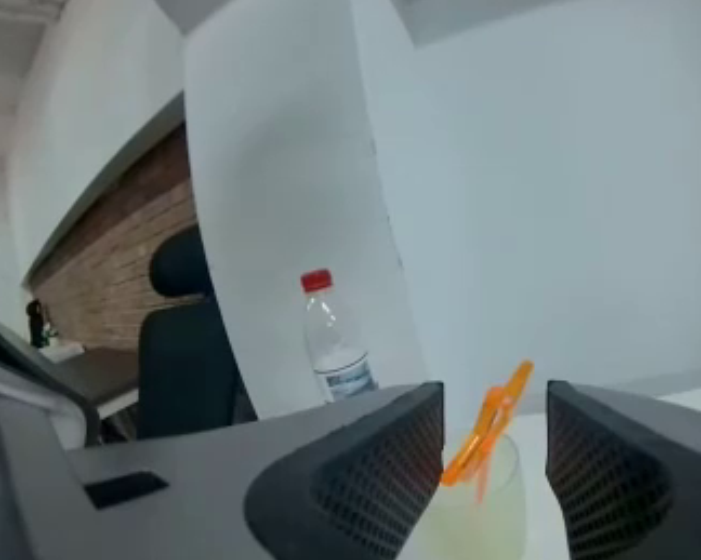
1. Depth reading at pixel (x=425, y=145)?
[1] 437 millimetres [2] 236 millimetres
[1]
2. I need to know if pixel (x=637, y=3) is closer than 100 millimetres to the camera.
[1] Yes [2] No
[2]
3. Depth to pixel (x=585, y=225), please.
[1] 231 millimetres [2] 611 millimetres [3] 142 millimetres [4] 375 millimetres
[4]
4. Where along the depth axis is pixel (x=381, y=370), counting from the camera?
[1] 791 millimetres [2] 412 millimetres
[2]
